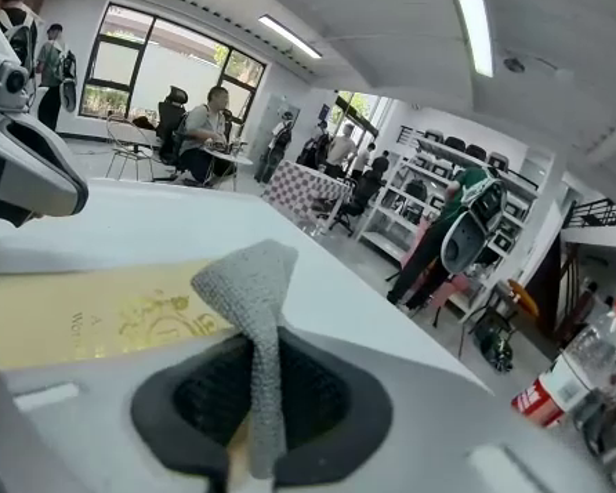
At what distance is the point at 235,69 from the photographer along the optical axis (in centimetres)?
340.6

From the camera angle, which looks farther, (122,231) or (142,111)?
(142,111)

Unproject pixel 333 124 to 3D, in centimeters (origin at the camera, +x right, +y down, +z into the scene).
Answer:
(79.6, -328.5, 517.8)

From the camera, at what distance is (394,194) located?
355.6 cm

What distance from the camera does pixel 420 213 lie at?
3.53 m

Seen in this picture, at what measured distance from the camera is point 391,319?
1.160ft

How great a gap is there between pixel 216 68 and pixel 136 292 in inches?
201.55

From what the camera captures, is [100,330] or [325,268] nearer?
[100,330]

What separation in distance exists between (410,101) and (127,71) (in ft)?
17.43

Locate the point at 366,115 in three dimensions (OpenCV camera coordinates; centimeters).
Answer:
(187.2, -381.1, 549.2)

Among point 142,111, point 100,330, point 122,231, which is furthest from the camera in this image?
point 142,111

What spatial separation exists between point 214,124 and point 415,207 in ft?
11.22

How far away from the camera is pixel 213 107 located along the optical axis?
1720 millimetres

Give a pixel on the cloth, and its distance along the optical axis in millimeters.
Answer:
[253,285], 105 millimeters

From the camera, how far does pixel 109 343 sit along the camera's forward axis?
8.8 cm

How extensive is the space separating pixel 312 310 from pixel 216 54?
5176 millimetres

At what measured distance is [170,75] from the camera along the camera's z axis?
2.68 metres

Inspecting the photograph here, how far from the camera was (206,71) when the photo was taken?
10.081 feet
